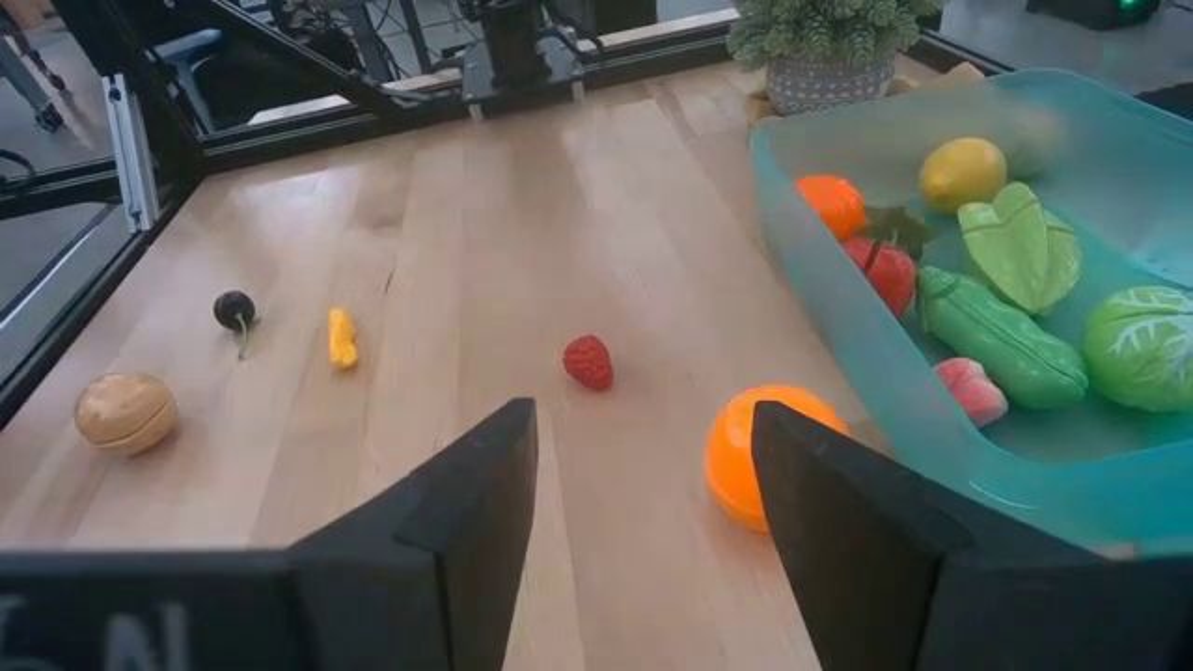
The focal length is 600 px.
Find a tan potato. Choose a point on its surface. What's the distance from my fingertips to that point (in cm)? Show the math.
Where the fingertips would meet: pixel (654, 432), depth: about 10.9 cm
Tan potato: pixel (123, 410), depth: about 30.4 cm
Forward = object depth - fingertip depth = 30.4 - 10.9 = 19.5 cm
Right of the fingertips: about -25.2 cm
Down from the fingertips: about 2.3 cm
Distance = sqrt(forward^2 + right^2 + down^2) = sqrt(19.5^2 + (-25.2)^2 + 2.3^2) = 31.9 cm
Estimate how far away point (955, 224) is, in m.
0.356
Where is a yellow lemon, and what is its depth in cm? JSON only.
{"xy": [964, 172], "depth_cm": 34.0}
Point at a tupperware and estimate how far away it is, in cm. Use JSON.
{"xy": [1119, 489], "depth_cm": 17.6}
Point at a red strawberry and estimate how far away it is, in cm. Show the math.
Pixel: (588, 360)
Edge pixels: (589, 334), (589, 390)
Apparent size = 390 - 334 = 56 px
Actual size: about 2.8 cm
Distance = focal length * actual size / apparent size = 600 * 2.8 / 56 = 30.0 cm
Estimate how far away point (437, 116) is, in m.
0.633
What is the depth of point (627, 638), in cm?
21.3
